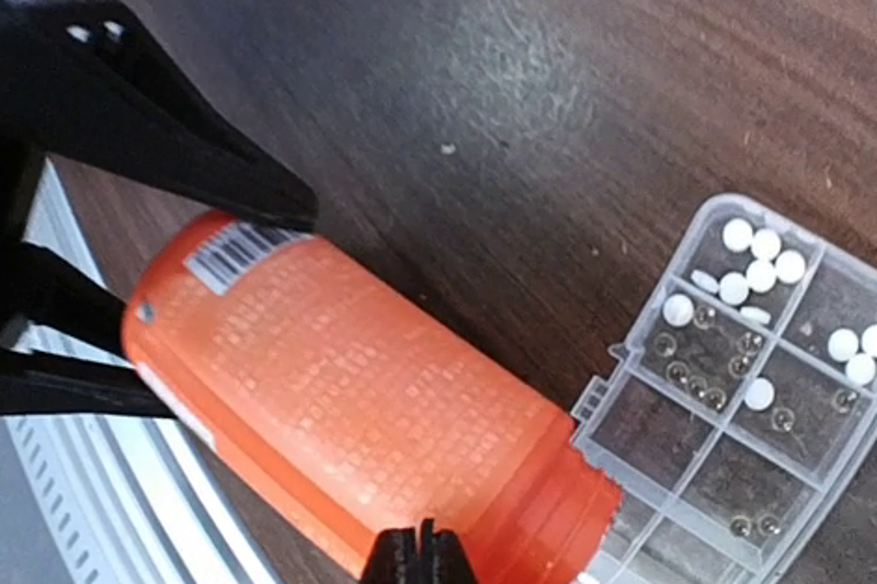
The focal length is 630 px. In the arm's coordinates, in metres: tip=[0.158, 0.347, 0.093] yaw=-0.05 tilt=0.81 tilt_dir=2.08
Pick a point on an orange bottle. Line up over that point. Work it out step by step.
Orange bottle: pixel (354, 411)
Going straight down, the gripper lands at: (563, 474)
Error right in the image ≈ -0.013 m
Error up in the image ≈ 0.024 m
Image right, in the arm's axes = (cos(yaw), sin(yaw)) = (cos(-0.05), sin(-0.05)) = (0.999, -0.050)
Image up, in the arm's axes = (-sin(yaw), cos(yaw)) = (0.050, 0.999)
Move = error right · image right + error up · image up = -0.013 · (0.999, -0.050) + 0.024 · (0.050, 0.999) = (-0.012, 0.025) m
Goal = tip + move = (0.158, 0.347) + (-0.012, 0.025) = (0.146, 0.372) m
Length of the move = √((-0.012)² + 0.025²) = 0.028 m
Lined up before moving (within 0.02 m)? 0.028 ≥ 0.02, so no
